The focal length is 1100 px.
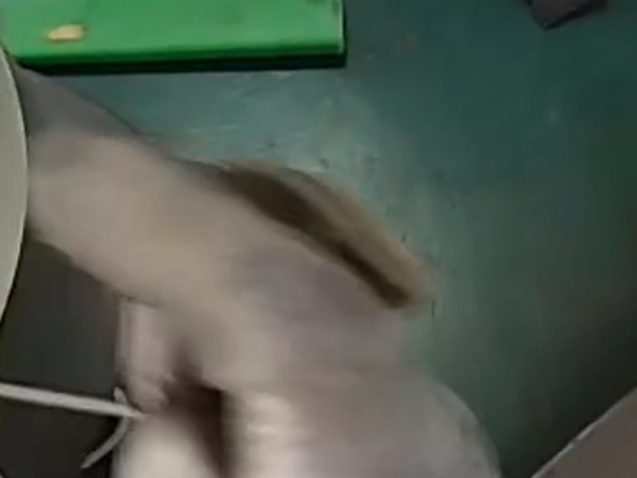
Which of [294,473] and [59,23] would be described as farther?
[59,23]

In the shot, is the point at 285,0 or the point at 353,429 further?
the point at 285,0

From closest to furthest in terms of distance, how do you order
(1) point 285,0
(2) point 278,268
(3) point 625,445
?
(2) point 278,268 → (1) point 285,0 → (3) point 625,445

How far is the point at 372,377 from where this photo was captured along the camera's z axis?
0.149 m

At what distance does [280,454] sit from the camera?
14.9 centimetres

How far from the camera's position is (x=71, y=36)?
0.369m

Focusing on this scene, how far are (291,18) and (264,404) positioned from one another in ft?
0.787

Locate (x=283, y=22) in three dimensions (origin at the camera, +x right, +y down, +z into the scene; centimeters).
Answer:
(-1.2, -7.3, 36.7)

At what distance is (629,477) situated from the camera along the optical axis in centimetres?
103.2

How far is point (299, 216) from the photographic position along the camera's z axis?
6.44 inches

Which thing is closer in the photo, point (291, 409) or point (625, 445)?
point (291, 409)

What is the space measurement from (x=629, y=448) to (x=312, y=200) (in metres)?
0.933

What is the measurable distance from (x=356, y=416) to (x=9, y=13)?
26.8 cm

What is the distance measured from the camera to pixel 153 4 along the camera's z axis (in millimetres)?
376

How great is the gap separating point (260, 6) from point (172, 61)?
3.5 cm

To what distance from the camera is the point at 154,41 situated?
0.369 meters

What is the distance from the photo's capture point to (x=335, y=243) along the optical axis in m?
0.163

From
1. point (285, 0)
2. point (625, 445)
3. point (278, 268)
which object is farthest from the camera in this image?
point (625, 445)

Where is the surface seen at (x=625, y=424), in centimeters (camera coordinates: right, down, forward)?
(28.2, 17.0, 101.9)

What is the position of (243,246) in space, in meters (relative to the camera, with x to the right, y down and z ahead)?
(-0.010, 0.001, 0.145)

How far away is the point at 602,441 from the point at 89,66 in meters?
0.798

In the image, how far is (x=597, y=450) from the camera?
1.055 metres
